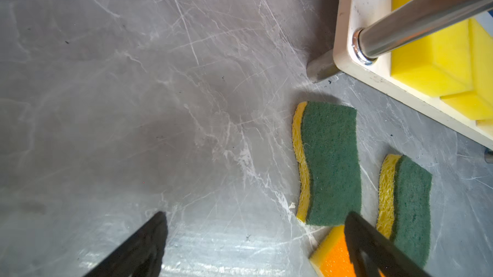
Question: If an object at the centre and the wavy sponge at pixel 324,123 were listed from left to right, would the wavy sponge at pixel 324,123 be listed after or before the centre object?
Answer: After

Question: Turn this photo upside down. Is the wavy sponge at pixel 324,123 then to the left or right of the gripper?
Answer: Left

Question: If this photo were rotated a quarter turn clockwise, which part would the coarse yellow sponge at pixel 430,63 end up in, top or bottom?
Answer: Bottom

